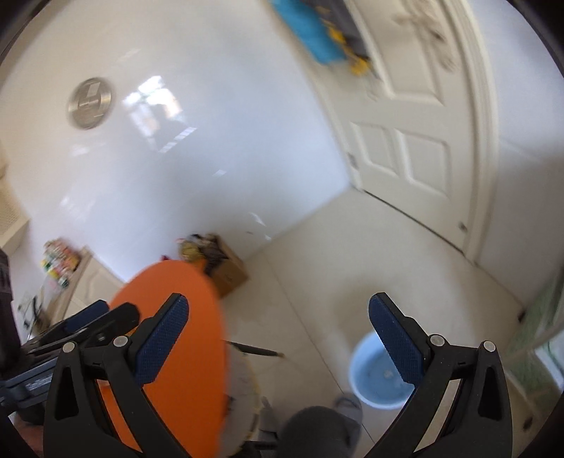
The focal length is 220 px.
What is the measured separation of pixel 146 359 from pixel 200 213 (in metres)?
1.286

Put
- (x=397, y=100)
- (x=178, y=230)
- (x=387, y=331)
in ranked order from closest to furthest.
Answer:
(x=387, y=331) → (x=397, y=100) → (x=178, y=230)

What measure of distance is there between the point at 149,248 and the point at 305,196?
3.638 feet

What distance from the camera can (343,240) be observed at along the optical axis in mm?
1236

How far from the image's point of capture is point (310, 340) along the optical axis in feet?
2.959

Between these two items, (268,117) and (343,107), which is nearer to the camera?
(343,107)

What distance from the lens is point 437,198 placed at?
80.3cm

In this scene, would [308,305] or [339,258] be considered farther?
[339,258]

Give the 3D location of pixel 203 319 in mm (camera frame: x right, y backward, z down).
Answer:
(-111, -290, 129)

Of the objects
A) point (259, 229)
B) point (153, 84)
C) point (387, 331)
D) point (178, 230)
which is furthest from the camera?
point (259, 229)

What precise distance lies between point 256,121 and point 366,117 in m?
0.605

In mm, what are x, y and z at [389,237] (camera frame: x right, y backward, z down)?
(617, -1090, 28)

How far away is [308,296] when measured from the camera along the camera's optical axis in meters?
1.081

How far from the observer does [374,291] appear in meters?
0.923

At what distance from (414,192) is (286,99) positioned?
0.884 metres

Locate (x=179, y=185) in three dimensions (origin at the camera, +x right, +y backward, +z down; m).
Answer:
(-0.570, -1.139, -0.270)

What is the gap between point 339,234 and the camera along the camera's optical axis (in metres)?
1.285

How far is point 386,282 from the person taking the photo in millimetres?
924

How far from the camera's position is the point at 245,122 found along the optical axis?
1.103 m

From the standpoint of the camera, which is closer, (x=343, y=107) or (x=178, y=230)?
(x=343, y=107)

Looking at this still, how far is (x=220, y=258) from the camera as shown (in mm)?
1216

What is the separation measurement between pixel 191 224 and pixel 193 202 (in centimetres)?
14.6

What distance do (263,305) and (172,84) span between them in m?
1.328
